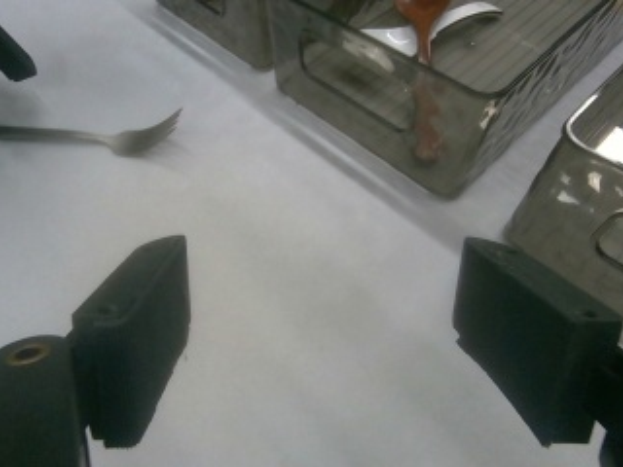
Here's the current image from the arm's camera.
1. i need the depth for pixel (586, 318)
7.0 cm
2. Camera-to-pixel (514, 88) range?
18.8 cm
3. I need to know which is nearer the camera, pixel (39, 172) or pixel (548, 341).
pixel (548, 341)
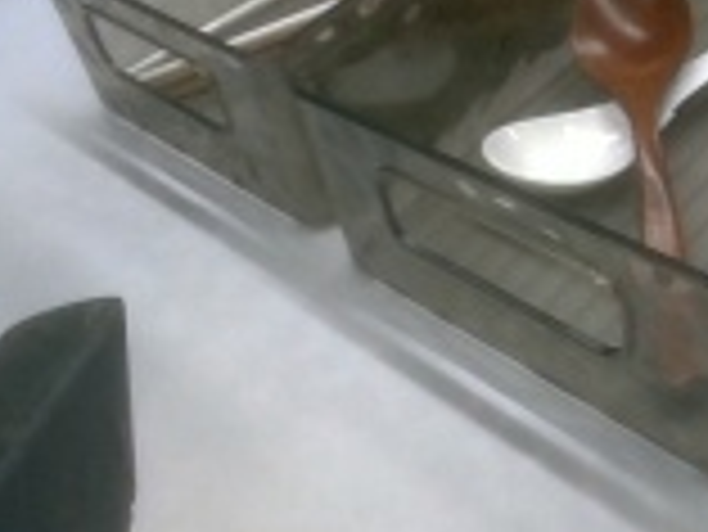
4. i need the depth for pixel (245, 191)
37.4 cm
5. Camera-to-pixel (588, 349) range?
25.2 cm
6. I need to know which is nearer the camera, pixel (286, 358) or pixel (6, 286).
pixel (286, 358)
